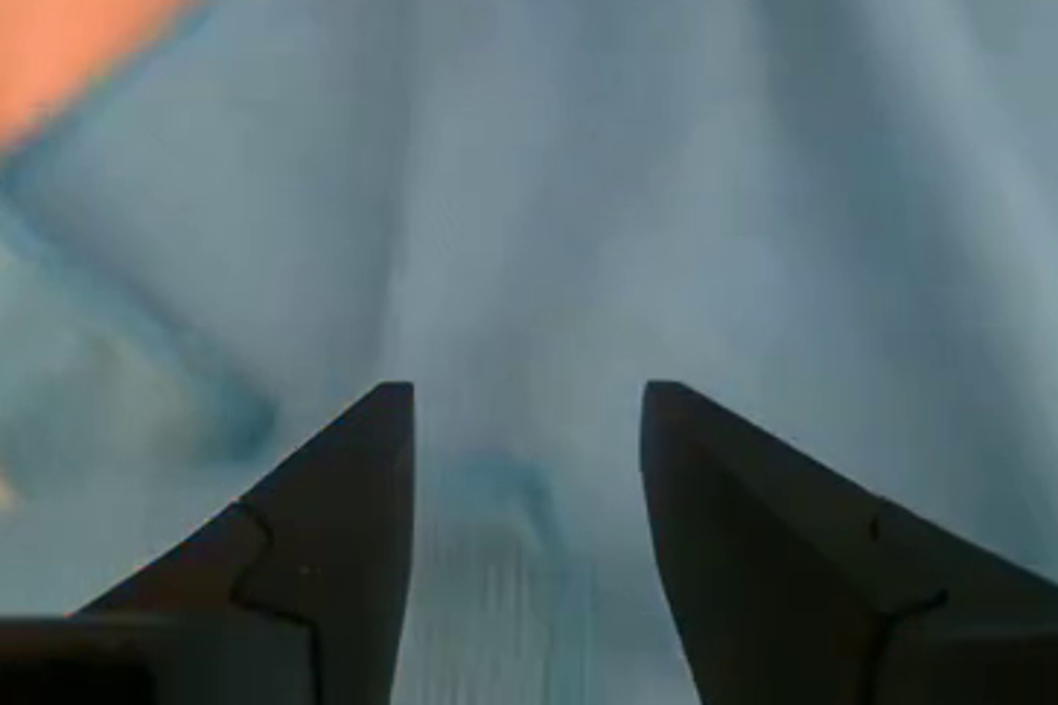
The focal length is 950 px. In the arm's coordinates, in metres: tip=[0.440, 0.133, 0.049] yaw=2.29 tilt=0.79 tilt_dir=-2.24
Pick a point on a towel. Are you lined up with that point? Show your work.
Towel: at (488, 557)
Going straight down, the gripper lands at: (579, 500)
Error right in the image ≈ -0.016 m
Error up in the image ≈ -0.010 m
Image right, in the arm's axes = (cos(yaw), sin(yaw)) = (cos(2.29), sin(2.29)) = (-0.659, 0.752)
Image up, in the arm's axes = (-sin(yaw), cos(yaw)) = (-0.752, -0.659)
Move = error right × image right + error up × image up = -0.016 × (-0.659, 0.752) + (-0.010) × (-0.752, -0.659) = (0.018, -0.005) m
Goal = tip + move = (0.440, 0.133) + (0.018, -0.005) = (0.458, 0.128) m
Length of the move = √(0.018² + (-0.005)²) = 0.019 m
Lined up (within 0.02 m)? 0.019 < 0.02, so yes
